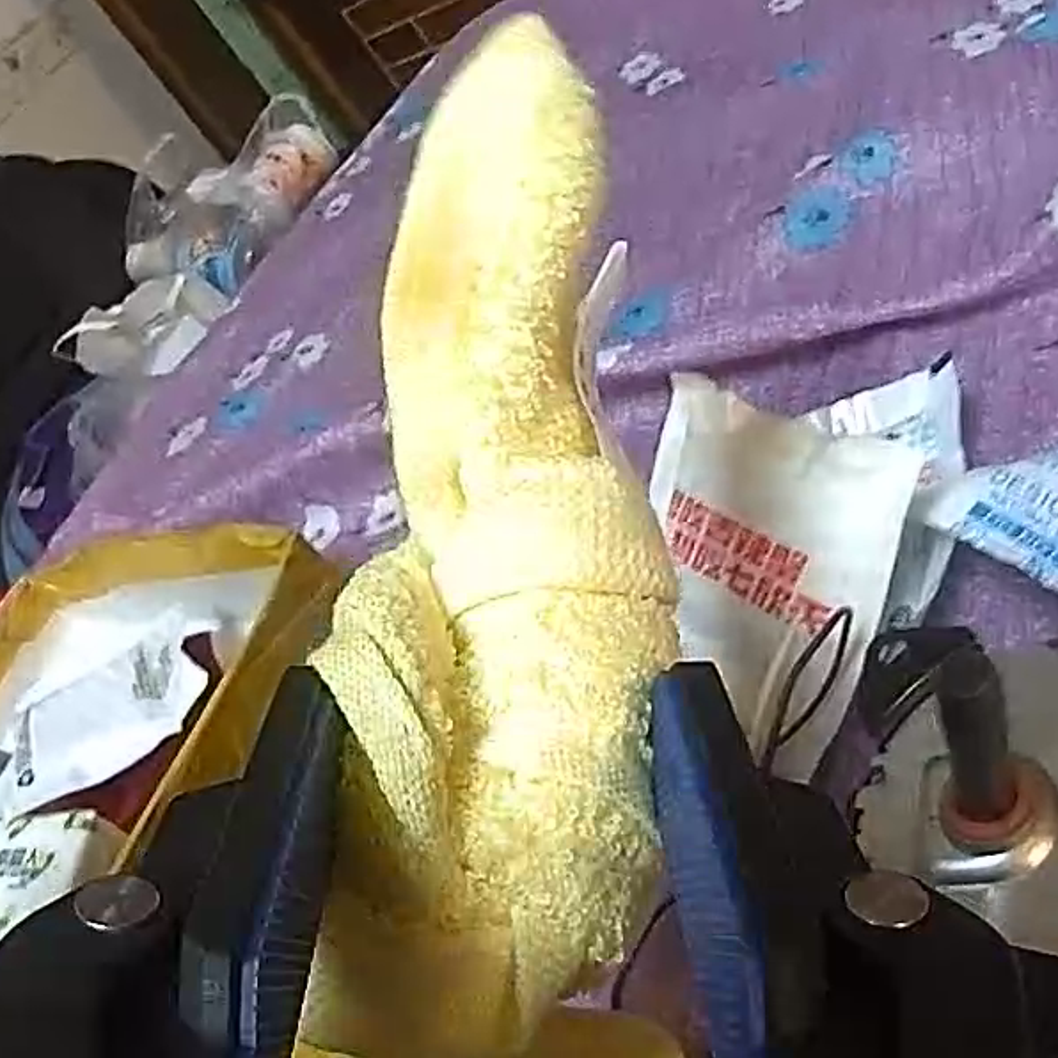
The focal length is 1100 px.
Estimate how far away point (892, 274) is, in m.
0.30
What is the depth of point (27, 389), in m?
1.32
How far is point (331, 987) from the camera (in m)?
0.10
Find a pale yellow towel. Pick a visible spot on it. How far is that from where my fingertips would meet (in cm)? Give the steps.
Where the fingertips would meet: at (509, 718), depth ≈ 12.9 cm
Pale yellow towel: at (510, 623), depth ≈ 12.0 cm
Forward = object depth − fingertip depth = 12.0 − 12.9 = -0.9 cm
Right of the fingertips ≈ 0.0 cm
Down from the fingertips ≈ -1.4 cm
Distance = √(forward² + right² + down²) = √((-0.9)² + 0.0² + (-1.4)²) = 1.7 cm
